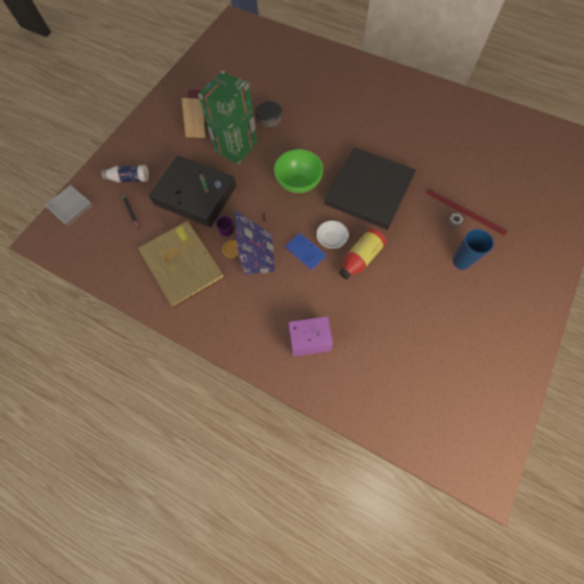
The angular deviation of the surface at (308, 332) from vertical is 90°.
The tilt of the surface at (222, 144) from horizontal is 90°.
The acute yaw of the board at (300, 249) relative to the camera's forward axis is 42°.
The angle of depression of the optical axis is 68°.
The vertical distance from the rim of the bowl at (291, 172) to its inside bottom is 2.4 inches.
